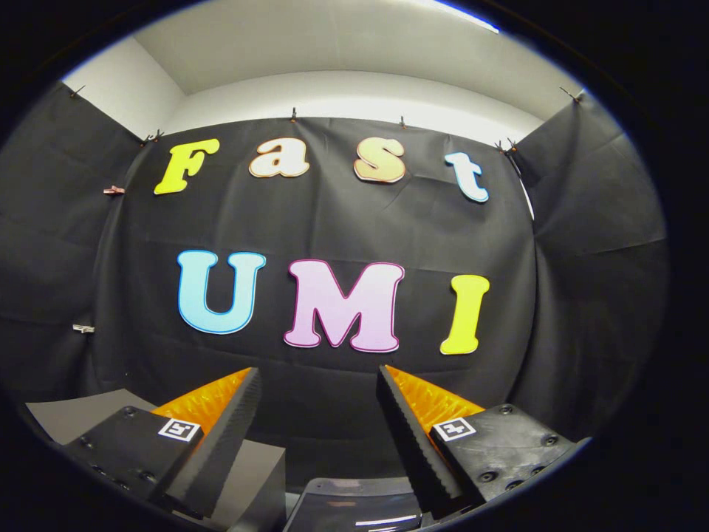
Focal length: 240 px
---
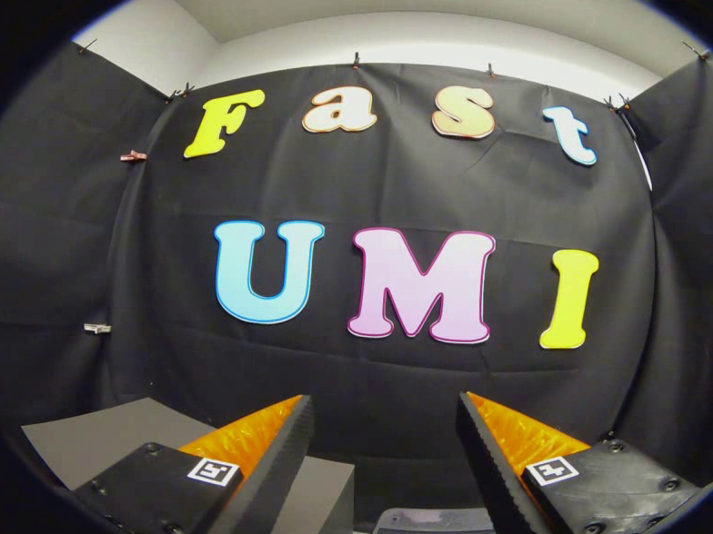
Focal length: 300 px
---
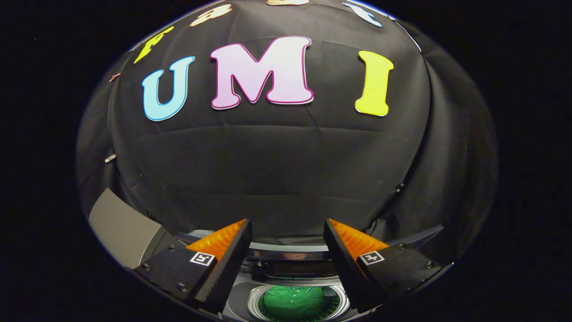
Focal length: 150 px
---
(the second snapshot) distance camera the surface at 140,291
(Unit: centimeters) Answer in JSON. {"answer_cm": 84.2}
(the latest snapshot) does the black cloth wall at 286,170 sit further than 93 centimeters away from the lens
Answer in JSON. {"answer": false}
